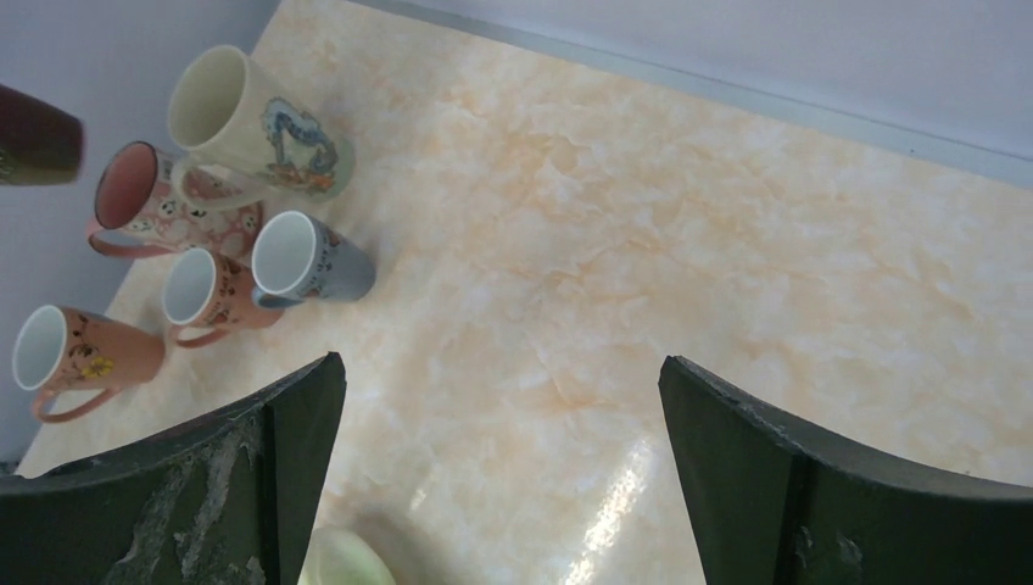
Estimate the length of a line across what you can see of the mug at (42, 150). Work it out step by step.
Real size ~ 5.1 cm
Endpoints: (42, 101), (42, 185)
Apparent size = 185 - 101 = 84 px
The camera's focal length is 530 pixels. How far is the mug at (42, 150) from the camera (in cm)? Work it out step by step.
Distance = focal length * real size / apparent size = 530 * 5.1 / 84 = 32.2 cm
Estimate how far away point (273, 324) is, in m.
0.52
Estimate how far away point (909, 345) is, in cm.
31.2
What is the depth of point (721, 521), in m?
0.11
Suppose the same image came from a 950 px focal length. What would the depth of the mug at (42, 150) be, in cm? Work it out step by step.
Distance = focal length * real size / apparent size = 950 * 5.1 / 84 = 57.7 cm
